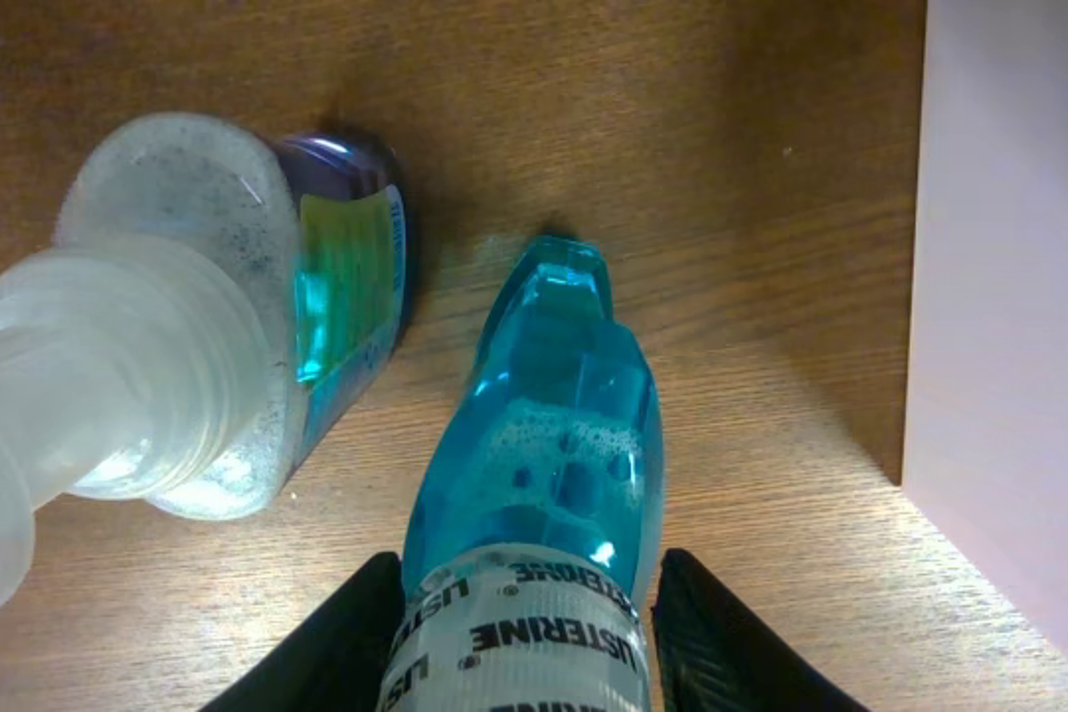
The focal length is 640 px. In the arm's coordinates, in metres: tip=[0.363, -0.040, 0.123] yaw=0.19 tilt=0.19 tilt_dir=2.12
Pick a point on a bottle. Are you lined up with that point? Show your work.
Bottle: pixel (177, 343)
Going straight down, the gripper lands at: (561, 350)
Offset right in the picture ≈ -0.055 m
Offset up in the picture ≈ 0.034 m
Picture right, in the arm's axes = (cos(yaw), sin(yaw)) = (cos(0.19), sin(0.19)) = (0.982, 0.189)
Picture up, in the arm's axes = (-sin(yaw), cos(yaw)) = (-0.189, 0.982)
Move = offset right * picture right + offset up * picture up = -0.055 * (0.982, 0.189) + 0.034 * (-0.189, 0.982) = (-0.060, 0.023) m
New position = tip + move = (0.363, -0.040) + (-0.060, 0.023) = (0.303, -0.017) m
Distance to move = sqrt((-0.060)^2 + 0.023^2) = 0.064 m
Lined up (within 0.02 m)? 0.064 >= 0.02, so no
